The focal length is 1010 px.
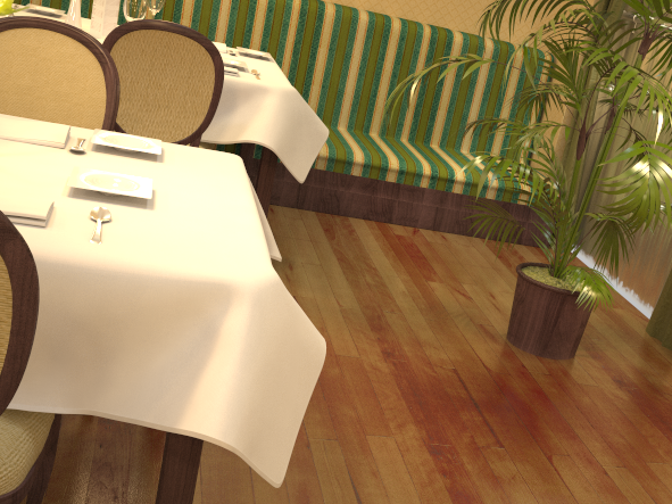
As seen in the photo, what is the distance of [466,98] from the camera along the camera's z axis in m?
5.96

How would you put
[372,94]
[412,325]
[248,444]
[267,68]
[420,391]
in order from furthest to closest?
[372,94]
[267,68]
[412,325]
[420,391]
[248,444]

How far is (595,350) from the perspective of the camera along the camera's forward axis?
411 centimetres

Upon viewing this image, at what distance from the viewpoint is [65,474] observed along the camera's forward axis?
97.2 inches

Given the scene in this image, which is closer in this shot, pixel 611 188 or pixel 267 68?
pixel 267 68

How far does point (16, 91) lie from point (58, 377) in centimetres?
144

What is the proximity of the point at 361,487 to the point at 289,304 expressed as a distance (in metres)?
1.00

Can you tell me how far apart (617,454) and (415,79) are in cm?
166

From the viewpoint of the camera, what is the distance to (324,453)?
2815mm

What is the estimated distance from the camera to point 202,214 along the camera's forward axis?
2.09 metres

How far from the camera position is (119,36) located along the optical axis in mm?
3618

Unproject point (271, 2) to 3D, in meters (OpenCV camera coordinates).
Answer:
(-0.35, -1.36, 5.64)

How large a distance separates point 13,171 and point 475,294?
277 centimetres

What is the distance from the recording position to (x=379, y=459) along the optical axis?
9.32 ft

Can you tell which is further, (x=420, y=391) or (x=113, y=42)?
(x=113, y=42)

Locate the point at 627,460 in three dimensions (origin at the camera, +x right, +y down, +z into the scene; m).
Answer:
(0.93, 0.67, 3.14)

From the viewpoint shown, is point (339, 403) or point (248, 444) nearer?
point (248, 444)

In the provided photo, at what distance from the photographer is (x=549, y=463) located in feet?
9.89

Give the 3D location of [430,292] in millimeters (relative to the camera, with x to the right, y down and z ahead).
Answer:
(417, 181, 4426)

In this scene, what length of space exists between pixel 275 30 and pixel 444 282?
6.31ft

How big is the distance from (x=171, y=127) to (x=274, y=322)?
2158 millimetres

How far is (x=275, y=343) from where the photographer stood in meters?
1.77

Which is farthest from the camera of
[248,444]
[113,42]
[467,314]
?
[467,314]
